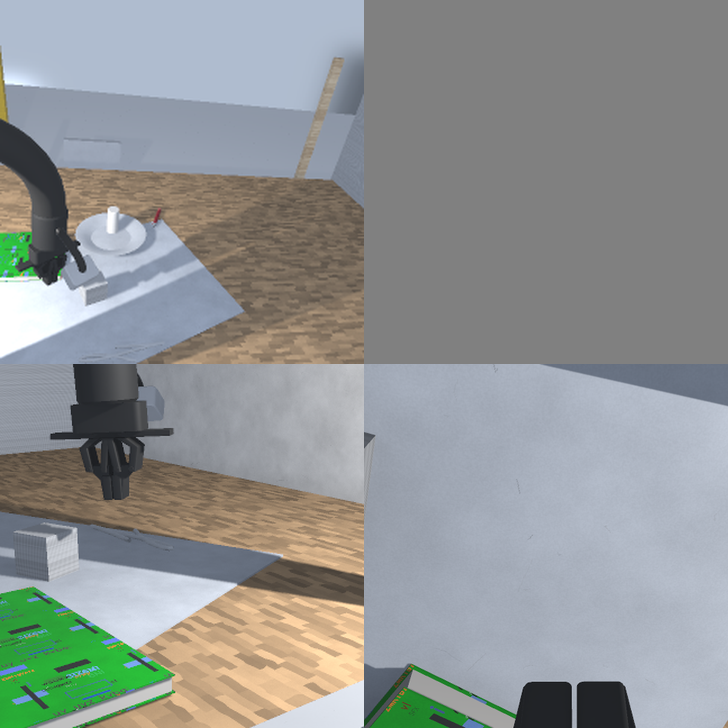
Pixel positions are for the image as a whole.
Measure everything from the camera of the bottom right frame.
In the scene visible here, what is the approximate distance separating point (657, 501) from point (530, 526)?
0.046m

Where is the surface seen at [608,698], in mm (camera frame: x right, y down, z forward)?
(12, 29, 96)

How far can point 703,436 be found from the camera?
0.550ft

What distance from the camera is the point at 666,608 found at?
204 millimetres

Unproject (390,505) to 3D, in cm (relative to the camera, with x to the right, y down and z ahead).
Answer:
(-5.4, -1.4, 18.0)

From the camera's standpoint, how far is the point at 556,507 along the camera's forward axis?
0.181 metres

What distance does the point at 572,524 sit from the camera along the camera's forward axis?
7.26 inches

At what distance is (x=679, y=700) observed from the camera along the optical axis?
23.1 cm

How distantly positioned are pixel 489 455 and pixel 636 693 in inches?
5.01

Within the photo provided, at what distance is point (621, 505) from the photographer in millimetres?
181

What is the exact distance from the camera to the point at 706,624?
209mm

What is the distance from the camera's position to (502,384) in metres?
0.159

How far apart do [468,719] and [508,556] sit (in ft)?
0.245

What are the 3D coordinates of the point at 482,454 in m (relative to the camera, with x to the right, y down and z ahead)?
(-0.021, -0.030, 0.171)

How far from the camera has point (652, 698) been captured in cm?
23.0
